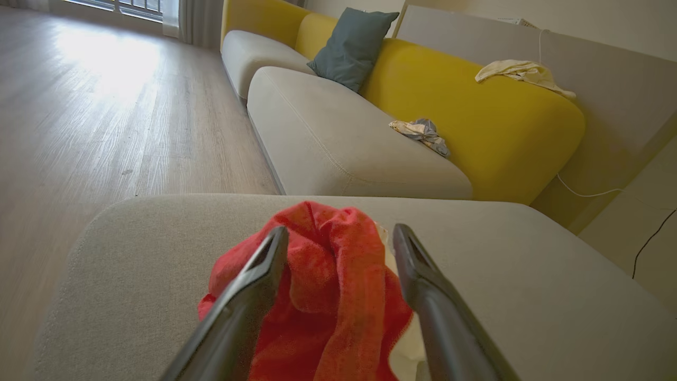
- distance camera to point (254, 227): 0.34 m
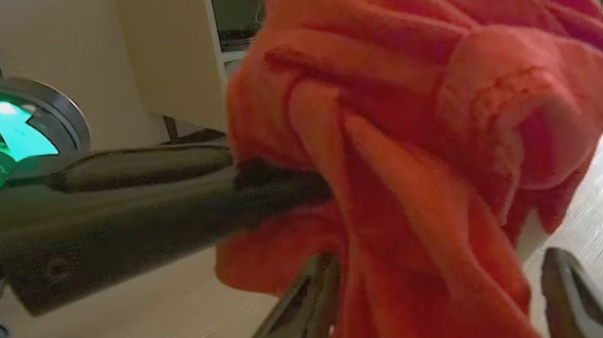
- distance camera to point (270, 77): 0.11 m
